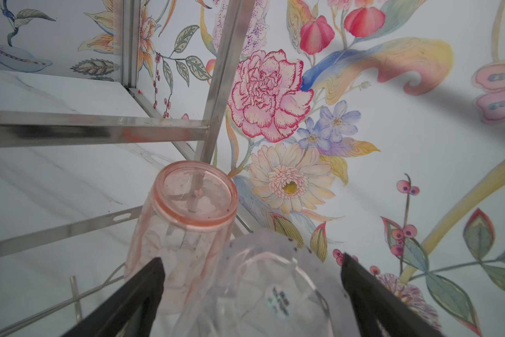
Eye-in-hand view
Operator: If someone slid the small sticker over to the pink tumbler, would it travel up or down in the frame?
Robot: Up
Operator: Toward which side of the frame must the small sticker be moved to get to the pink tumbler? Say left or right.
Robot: Left
